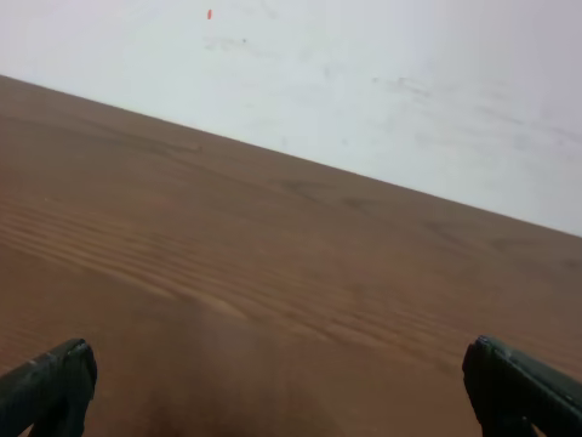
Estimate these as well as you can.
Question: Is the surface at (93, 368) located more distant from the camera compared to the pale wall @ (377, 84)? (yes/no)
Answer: no

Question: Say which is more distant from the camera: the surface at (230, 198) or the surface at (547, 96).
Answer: the surface at (547, 96)

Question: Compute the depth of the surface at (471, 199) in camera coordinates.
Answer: ~0.626 m

